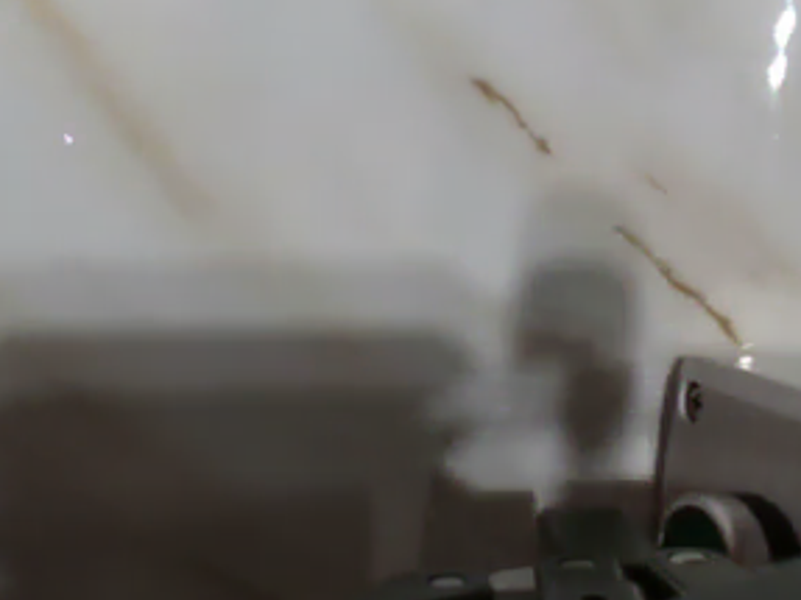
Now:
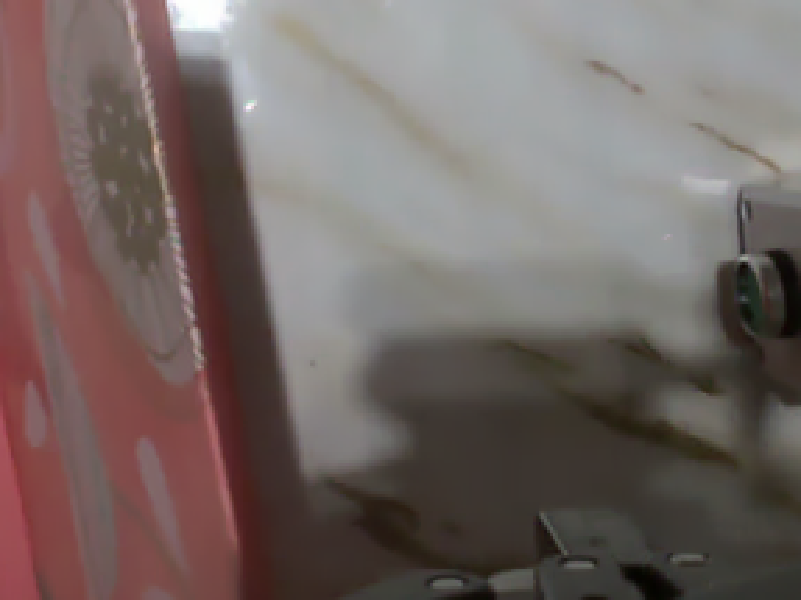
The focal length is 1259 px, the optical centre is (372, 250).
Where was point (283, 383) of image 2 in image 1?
out of view
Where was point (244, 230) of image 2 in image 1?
out of view
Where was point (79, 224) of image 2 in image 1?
out of view
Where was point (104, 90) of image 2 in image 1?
out of view
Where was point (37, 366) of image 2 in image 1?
out of view
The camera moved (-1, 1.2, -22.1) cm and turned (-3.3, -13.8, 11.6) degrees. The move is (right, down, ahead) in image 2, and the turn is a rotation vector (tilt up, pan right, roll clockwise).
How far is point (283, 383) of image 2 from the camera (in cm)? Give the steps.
Match in image 1: out of view, so can't triangulate
Depth: about 45.3 cm
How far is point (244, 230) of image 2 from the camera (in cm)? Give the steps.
Match in image 1: out of view, so can't triangulate
Depth: about 44.6 cm
